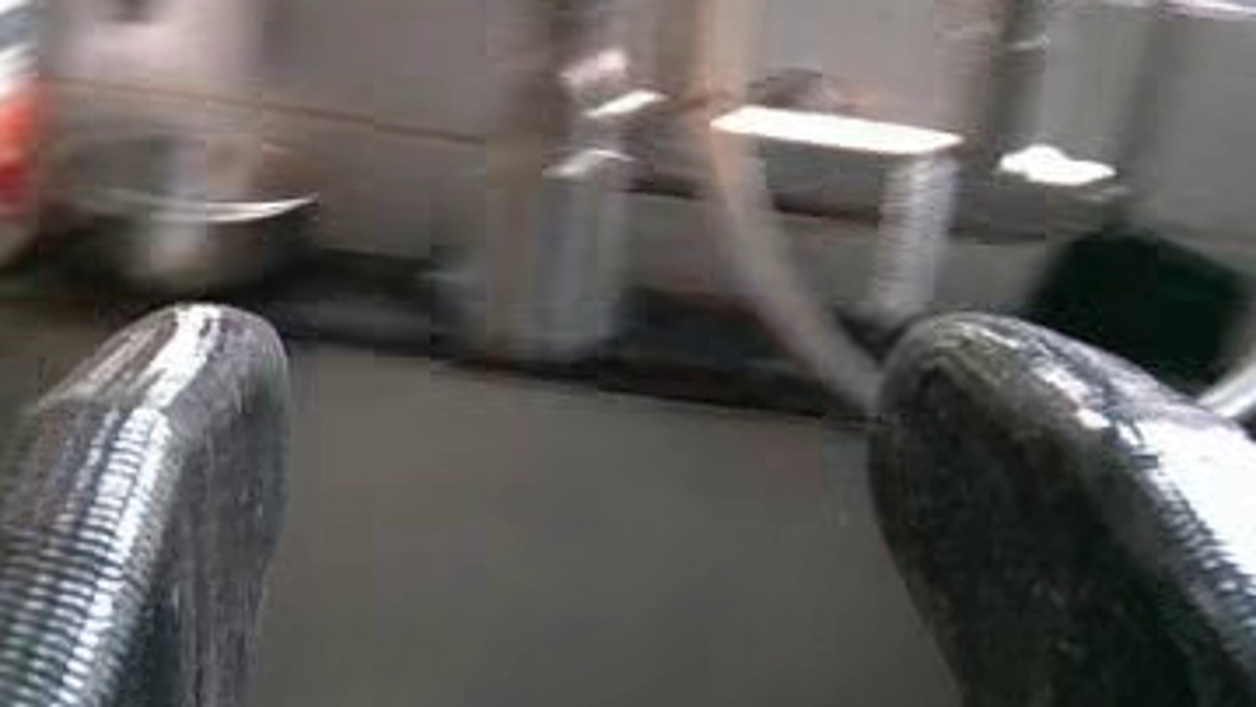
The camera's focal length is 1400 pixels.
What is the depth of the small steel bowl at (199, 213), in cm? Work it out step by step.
True span ≈ 8.3 cm
Edges: (57, 213), (313, 213)
Span in the image = 313 − 57 = 256 px
Distance from the camera = focal length × true span ÷ span in the image = 1400 × 8.3 ÷ 256 = 45.4 cm
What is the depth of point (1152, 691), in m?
0.07
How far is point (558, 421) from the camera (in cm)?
44.6
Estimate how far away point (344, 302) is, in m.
0.46
